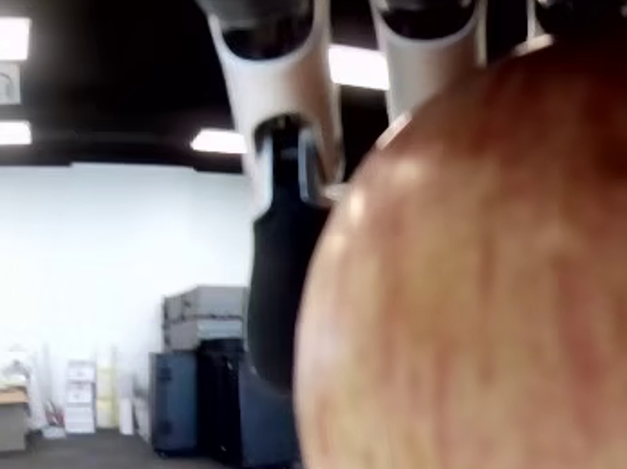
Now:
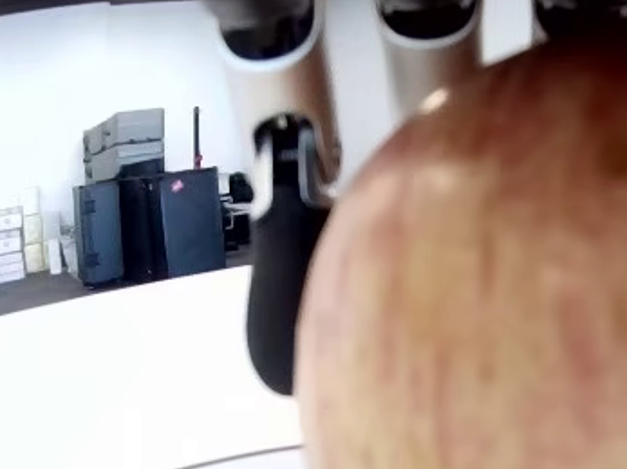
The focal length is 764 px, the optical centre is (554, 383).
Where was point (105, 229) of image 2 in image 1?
[180, 400]
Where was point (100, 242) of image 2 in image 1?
[174, 411]
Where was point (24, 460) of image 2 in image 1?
out of view
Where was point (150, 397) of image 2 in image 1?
out of view
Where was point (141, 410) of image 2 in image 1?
out of view
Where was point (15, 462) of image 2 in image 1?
out of view
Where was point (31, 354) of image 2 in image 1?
out of view
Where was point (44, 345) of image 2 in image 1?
out of view
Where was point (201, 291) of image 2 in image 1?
out of view
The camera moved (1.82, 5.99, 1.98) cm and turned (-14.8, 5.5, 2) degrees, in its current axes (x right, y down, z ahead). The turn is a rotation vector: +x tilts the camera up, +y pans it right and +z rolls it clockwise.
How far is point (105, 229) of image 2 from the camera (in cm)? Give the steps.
In image 1: (180, 400)
Lens distortion: too large to triangulate
Estimated depth ~ 281.2 cm
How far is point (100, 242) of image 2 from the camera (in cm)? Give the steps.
In image 1: (174, 411)
Lens distortion: too large to triangulate
Estimated depth ~ 281.6 cm
